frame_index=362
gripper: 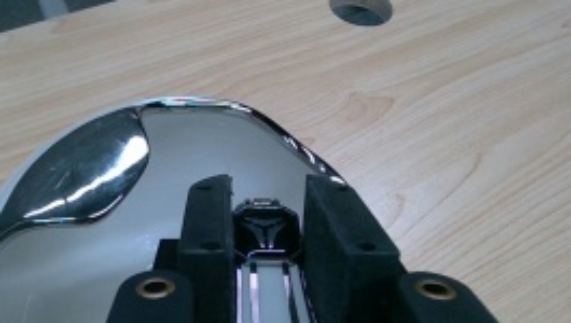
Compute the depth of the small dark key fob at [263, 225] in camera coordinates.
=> 11.9 cm
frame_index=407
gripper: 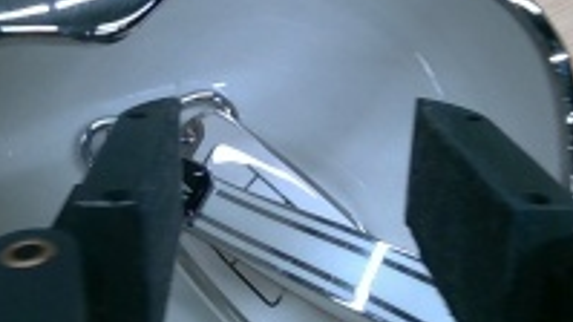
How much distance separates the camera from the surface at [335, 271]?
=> 13.6 cm
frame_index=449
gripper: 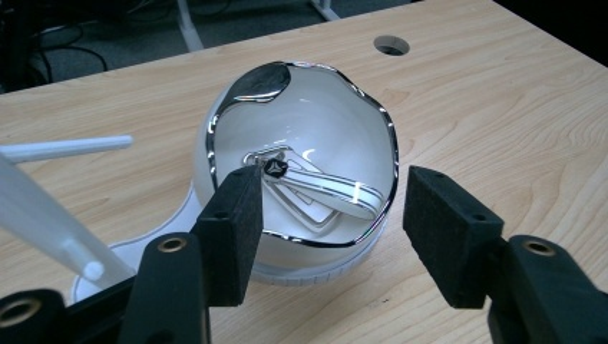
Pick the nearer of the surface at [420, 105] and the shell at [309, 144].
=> The shell at [309, 144]
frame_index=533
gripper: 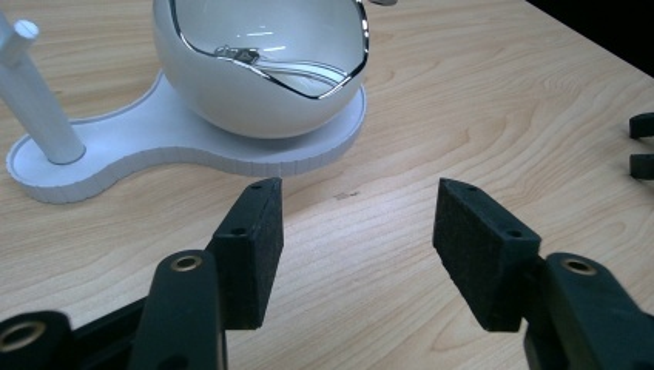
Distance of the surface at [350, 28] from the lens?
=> 23.6 cm
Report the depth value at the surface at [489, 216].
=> 7.9 cm
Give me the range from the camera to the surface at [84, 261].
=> 18.2 cm
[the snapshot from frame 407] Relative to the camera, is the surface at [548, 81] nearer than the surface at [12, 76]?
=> No
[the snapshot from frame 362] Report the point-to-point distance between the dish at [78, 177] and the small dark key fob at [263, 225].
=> 5.0 cm
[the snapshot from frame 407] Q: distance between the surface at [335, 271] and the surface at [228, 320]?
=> 3.3 cm
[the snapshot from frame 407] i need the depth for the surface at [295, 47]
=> 15.6 cm
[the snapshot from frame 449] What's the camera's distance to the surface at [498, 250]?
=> 7.1 cm
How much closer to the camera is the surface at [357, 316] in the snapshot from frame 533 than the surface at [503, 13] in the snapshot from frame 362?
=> 21.1 cm
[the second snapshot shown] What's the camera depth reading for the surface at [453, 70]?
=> 14.5 cm
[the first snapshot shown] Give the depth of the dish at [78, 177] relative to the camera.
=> 11.6 cm
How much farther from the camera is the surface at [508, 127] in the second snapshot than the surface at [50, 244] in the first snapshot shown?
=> 2.6 cm
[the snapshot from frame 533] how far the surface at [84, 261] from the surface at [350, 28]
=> 22.0 cm
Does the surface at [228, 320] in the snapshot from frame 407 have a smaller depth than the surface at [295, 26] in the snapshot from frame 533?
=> Yes
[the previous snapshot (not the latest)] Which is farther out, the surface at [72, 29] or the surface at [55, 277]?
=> The surface at [72, 29]
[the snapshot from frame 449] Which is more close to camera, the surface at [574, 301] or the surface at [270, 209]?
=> The surface at [574, 301]
